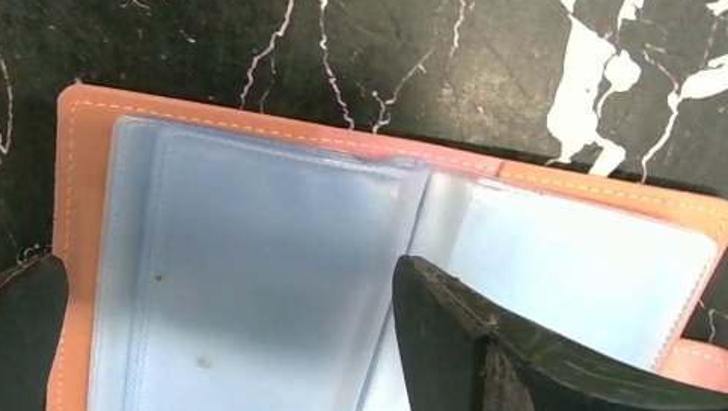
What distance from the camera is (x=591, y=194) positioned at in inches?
6.47

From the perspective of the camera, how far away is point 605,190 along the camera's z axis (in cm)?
16.4

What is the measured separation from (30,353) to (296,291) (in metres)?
0.07

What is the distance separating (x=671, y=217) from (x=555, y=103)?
1.66 inches

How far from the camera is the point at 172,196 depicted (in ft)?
0.49

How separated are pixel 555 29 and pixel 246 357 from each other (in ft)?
0.36

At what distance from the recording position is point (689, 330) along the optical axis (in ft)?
0.61

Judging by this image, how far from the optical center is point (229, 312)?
0.542 feet

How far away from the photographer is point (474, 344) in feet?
0.32

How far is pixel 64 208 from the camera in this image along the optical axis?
0.501ft

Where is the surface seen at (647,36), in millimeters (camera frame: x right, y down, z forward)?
(60, -36, 150)

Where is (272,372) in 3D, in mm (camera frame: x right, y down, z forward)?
(-25, 45, 175)

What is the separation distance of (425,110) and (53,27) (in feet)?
0.28

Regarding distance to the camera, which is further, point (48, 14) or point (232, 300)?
point (232, 300)

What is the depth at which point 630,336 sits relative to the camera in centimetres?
17.6

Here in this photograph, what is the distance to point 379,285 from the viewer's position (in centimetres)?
16.7

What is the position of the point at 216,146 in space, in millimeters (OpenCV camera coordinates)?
(-34, -13, 146)

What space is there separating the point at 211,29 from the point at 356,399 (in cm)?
10.7

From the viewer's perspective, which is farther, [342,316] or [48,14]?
[342,316]

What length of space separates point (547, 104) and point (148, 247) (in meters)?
0.10

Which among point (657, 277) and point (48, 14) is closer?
point (48, 14)
